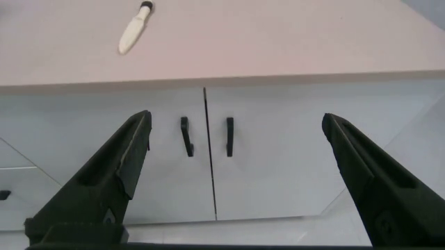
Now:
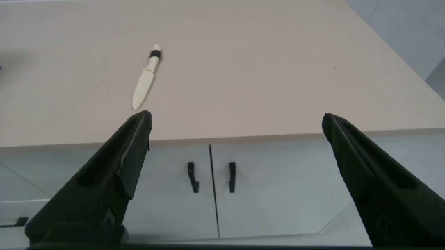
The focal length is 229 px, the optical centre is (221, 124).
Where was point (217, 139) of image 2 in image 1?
[212, 79]
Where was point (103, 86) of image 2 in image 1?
[89, 31]
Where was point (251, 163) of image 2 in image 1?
[249, 119]
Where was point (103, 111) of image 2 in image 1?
[87, 51]
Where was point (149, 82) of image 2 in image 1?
[138, 28]
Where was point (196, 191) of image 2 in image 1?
[190, 154]
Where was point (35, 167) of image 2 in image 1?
[14, 120]
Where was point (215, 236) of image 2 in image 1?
[213, 218]
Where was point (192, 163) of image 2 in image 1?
[185, 119]
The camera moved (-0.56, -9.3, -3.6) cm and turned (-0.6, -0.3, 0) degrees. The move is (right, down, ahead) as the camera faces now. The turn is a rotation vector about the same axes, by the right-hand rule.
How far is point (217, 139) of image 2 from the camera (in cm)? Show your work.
Same point in image 1: (212, 79)
Lens distortion: small
With the camera's turn undone = (212, 79) rotated by (0.6, 0.3, 0) degrees = (213, 77)
Disparity in y = 77 − 139 = -62 px
Pixels from centre = 77 − 124 = -47 px
Depth = (focal length × move down − pixels from centre × move ahead) ÷ disparity = (229 × (-9.3) − (-47) × (-3.6)) ÷ (-62) = (-2129.7 − 169.2) ÷ (-62) = -2298.9 ÷ (-62) = 37.1 cm
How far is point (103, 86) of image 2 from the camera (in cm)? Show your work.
Same point in image 1: (89, 31)
Lens distortion: small
With the camera's turn undone = (89, 31) rotated by (0.6, 0.3, 0) degrees = (90, 28)
Disparity in y = 28 − 86 = -58 px
Pixels from centre = 28 − 124 = -96 px
Depth = (focal length × move down − pixels from centre × move ahead) ÷ disparity = (229 × (-9.3) − (-96) × (-3.6)) ÷ (-58) = (-2129.7 − 345.6) ÷ (-58) = -2475.3 ÷ (-58) = 42.7 cm
